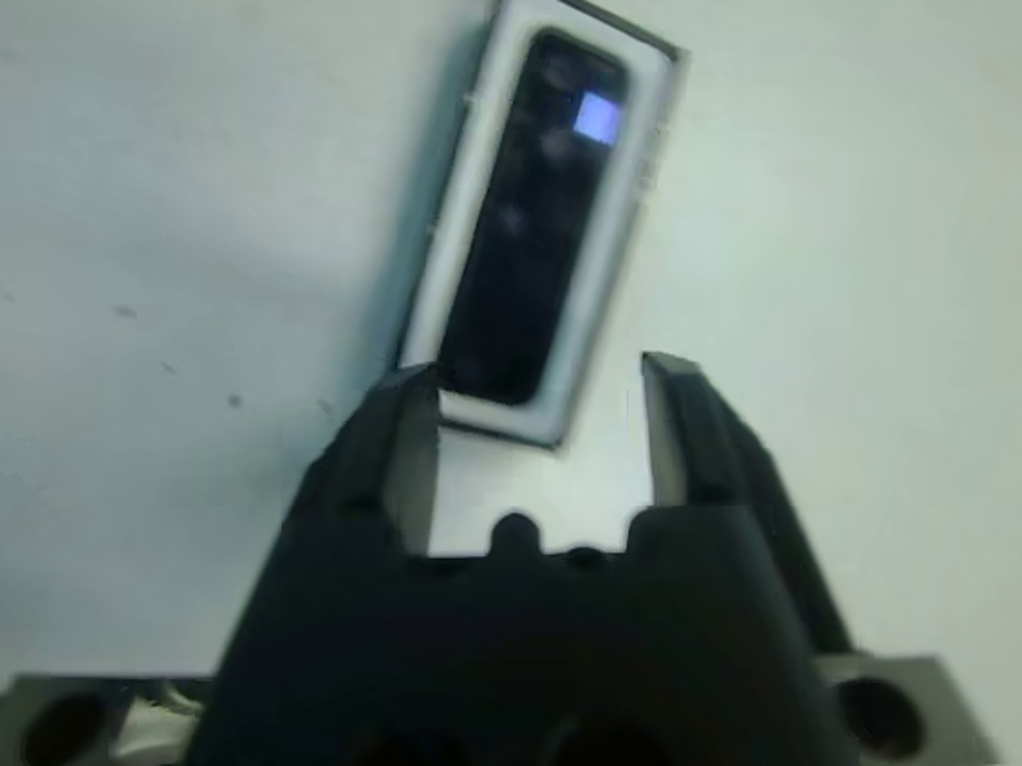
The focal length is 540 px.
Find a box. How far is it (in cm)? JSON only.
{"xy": [632, 201], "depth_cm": 13.0}
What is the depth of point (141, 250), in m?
0.124
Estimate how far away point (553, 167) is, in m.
0.126
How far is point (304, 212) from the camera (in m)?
0.132
